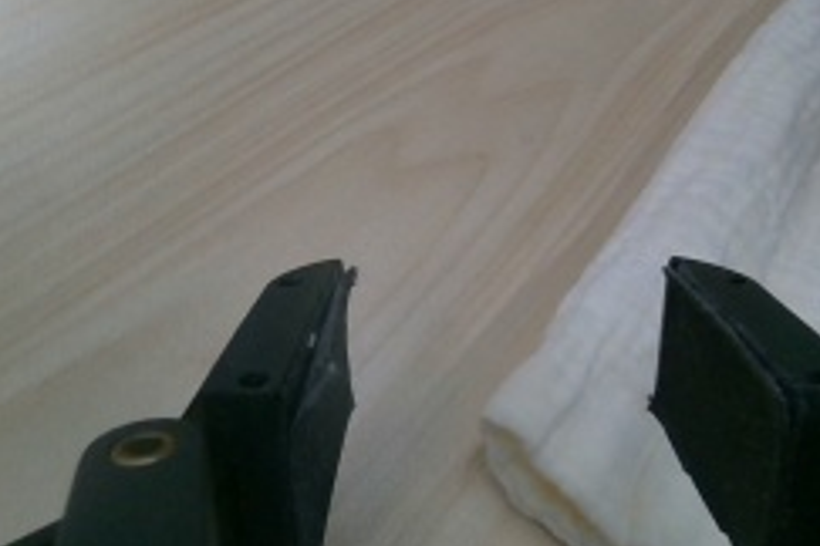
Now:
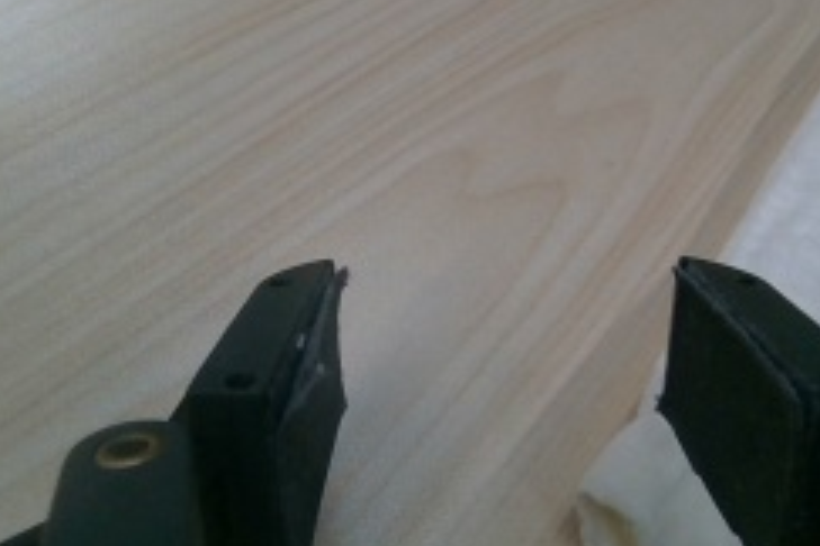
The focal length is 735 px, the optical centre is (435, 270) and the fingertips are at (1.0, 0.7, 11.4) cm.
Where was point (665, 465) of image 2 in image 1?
[559, 391]
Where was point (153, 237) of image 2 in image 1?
[102, 209]
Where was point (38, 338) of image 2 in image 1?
out of view
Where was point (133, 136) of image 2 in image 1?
[84, 120]
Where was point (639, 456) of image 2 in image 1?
[535, 384]
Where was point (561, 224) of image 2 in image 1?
[482, 192]
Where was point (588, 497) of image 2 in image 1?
[488, 421]
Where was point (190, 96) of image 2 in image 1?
[138, 83]
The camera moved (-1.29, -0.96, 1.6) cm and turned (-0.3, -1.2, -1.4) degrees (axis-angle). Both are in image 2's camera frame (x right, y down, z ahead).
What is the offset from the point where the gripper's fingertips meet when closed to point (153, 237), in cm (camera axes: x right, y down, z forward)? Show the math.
Match in image 1: (102, 209)
Lens distortion: small
Without the rotation = (102, 209) rotated by (0.3, 1.2, 1.4) degrees = (122, 198)
Disparity in y = 198 - 237 = -39 px
Pixels from centre = 198 - 270 = -72 px
Depth = (focal length * move down - pixels from centre * move ahead) / disparity = (735 * (-0.96) - (-72) * 1.6) / (-39) = (-705.6 - (-115.2)) / (-39) = -590.4 / (-39) = 15.1 cm
Right of the camera = (x - centre x) * depth / focal length = (153 - 435) * 15.1 / 735 = -5.8 cm
Down from the camera = (y - centre y) * depth / focal length = (237 - 270) * 15.1 / 735 = -0.7 cm
Offset = (right, down, depth) - fingertips = (-5.8, -0.7, 15.1) - (1.0, 0.7, 11.4) = (-6.8, -1.4, 3.7) cm
Between the fingers? no
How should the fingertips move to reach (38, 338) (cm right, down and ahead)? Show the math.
Match in image 1: out of view, so can't triangulate
Depth ~ 13.1 cm
Right of the camera = (x - centre x) * depth / focal length = (38 - 435) * 13.1 / 735 = -7.1 cm
Down from the camera = (y - centre y) * depth / focal length = (338 - 270) * 13.1 / 735 = 1.2 cm
Offset = (right, down, depth) - fingertips = (-7.1, 1.2, 13.1) - (1.0, 0.7, 11.4) = (-8.1, 0.5, 1.7) cm
Between the fingers? no
